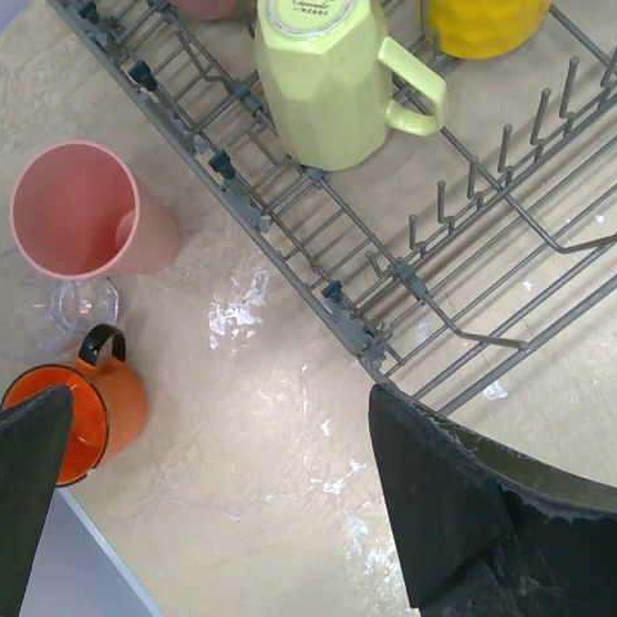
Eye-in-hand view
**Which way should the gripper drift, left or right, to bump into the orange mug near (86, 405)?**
left

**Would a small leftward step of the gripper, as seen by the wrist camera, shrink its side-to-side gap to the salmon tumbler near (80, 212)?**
yes

